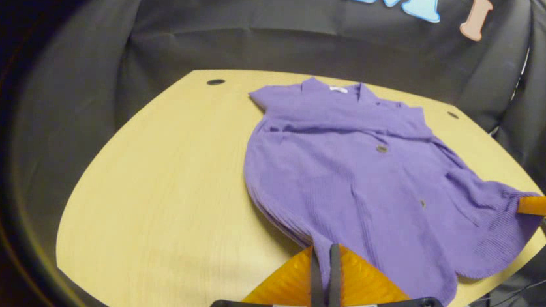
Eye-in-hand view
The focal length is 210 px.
Of point 253,226 and the light wooden table at 168,183, the one in front from the camera's view is point 253,226.
The purple garment at 358,176 appears at a camera distance of 295 mm.
From the lens, point 477,133 is about 503 mm away.
Point 441,267 has a depth from the camera of 151 mm.
Seen from the camera, of point 224,112 and point 323,258 the further one is point 224,112.
The distance between the lens and point 349,143 is 366 mm.
The camera sees point 267,114 at a depth of 433 mm.
